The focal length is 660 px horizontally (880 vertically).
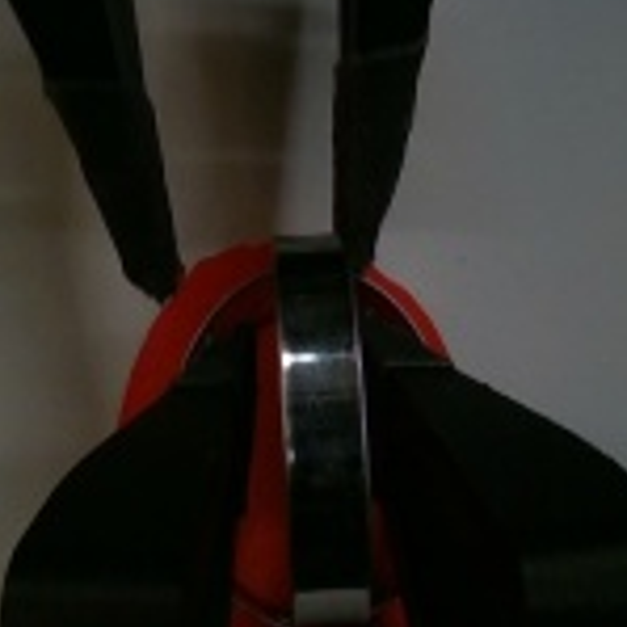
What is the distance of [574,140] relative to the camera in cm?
17.8

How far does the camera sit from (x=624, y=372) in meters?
0.17

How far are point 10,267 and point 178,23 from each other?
0.222 feet

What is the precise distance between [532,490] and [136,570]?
4.8 cm

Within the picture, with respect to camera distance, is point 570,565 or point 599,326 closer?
point 570,565

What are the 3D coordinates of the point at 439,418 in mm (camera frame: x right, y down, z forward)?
(19, 12, 102)

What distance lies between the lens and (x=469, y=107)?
178 millimetres

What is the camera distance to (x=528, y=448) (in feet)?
0.30

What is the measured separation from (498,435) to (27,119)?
0.453 ft

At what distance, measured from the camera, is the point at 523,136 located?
0.18 meters

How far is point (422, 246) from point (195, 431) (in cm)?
8.7

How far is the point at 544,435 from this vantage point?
98mm

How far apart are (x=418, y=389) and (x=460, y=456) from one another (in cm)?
2.1

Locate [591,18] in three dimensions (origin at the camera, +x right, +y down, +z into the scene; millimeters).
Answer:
(76, -61, 186)

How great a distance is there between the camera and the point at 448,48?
0.18 m

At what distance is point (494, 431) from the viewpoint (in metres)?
0.10

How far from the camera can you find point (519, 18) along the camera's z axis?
0.18 m

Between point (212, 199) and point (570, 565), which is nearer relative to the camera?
point (570, 565)

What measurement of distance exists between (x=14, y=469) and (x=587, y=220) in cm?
15.0

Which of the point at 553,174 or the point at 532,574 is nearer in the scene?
the point at 532,574

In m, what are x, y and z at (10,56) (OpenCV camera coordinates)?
(-0.084, -0.053, 0.175)
